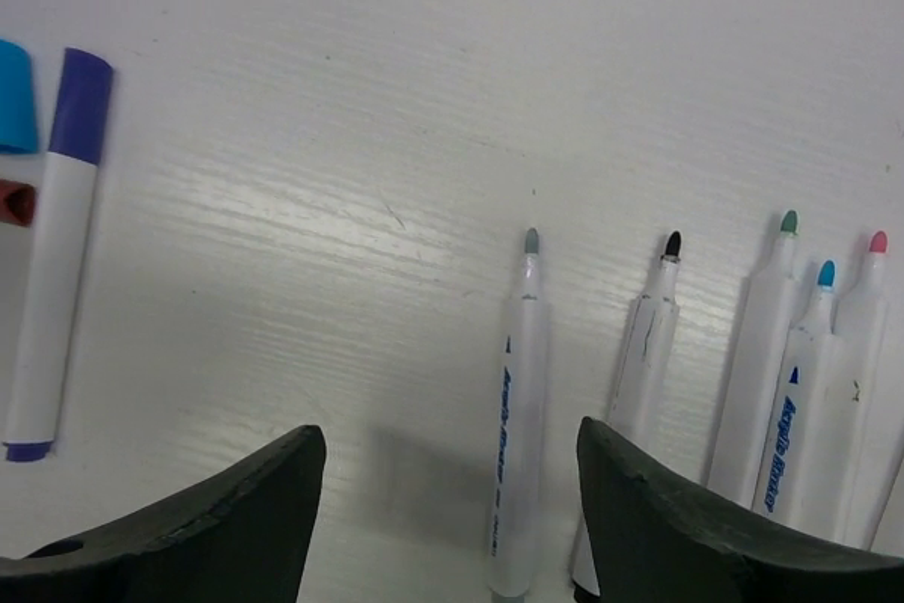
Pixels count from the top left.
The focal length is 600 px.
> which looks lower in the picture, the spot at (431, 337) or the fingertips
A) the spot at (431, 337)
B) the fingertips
B
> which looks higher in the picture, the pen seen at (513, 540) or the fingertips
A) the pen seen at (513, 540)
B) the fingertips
B
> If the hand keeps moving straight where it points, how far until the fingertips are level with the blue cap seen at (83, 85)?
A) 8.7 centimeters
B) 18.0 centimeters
A
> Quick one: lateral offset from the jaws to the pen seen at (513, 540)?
right: 1.8 centimeters
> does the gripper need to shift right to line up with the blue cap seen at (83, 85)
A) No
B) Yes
A
